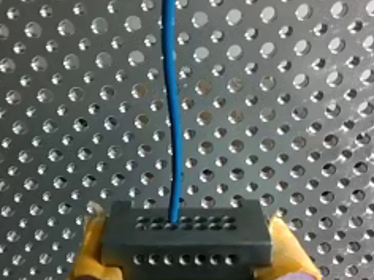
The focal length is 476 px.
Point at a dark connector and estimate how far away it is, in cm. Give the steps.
Pixel: (189, 231)
Endpoints: (101, 243), (270, 241)
Size in pixels = sqrt((270 - 101)^2 + (243 - 241)^2) = 169 px
True size ≈ 4.2 cm
Depth = focal length * true size / size in pixels = 476 * 4.2 / 169 = 11.8 cm
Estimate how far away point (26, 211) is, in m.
0.335
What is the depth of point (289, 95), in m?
0.299
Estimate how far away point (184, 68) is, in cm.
29.6
